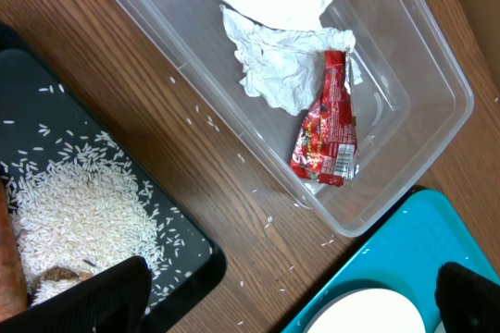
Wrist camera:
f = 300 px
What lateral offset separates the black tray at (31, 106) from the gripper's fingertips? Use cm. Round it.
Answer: 22 centimetres to the left
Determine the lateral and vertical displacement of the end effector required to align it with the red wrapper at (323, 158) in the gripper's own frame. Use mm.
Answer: 31 millimetres to the right, 58 millimetres down
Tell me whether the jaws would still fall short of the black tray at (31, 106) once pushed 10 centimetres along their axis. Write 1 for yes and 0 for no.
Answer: 1
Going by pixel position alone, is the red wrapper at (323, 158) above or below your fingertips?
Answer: above
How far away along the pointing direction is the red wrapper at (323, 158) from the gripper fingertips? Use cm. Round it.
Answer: approx. 22 centimetres
